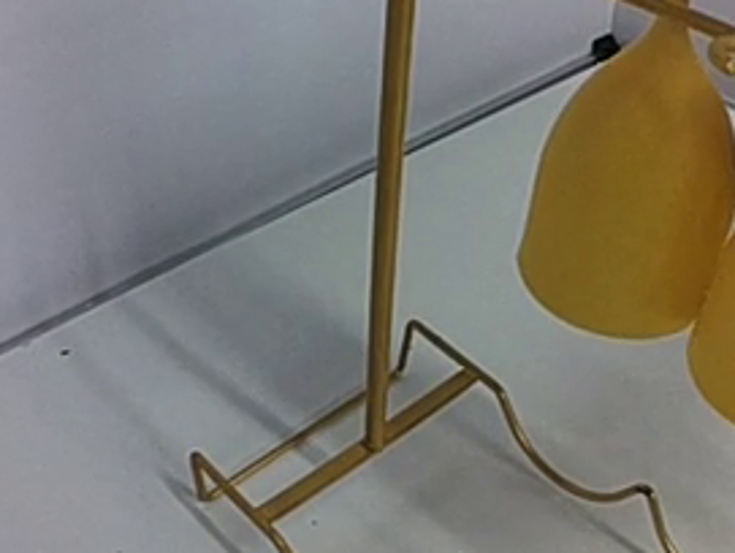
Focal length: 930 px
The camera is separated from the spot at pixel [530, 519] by 48.3 centimetres.
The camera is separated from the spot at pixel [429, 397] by 54.0 centimetres.
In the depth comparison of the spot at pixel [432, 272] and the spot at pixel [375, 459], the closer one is the spot at pixel [375, 459].
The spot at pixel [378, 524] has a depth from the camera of 48.1 centimetres.
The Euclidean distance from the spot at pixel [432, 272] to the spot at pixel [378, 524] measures 21.0 centimetres.
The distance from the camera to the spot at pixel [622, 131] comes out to 31.2 centimetres.
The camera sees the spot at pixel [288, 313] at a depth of 60.4 centimetres.
